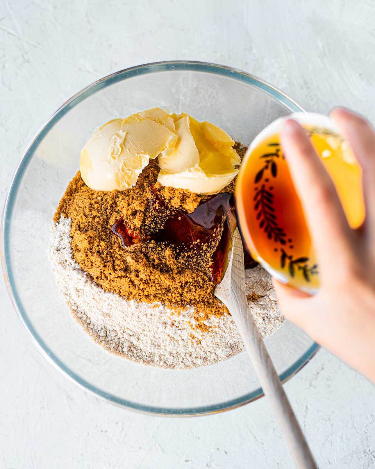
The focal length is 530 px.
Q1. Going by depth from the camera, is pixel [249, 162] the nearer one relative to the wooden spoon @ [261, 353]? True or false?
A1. True.

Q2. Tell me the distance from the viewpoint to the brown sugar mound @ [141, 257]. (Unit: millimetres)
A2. 389 mm.

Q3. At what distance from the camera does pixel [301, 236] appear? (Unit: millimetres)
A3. 287 mm.

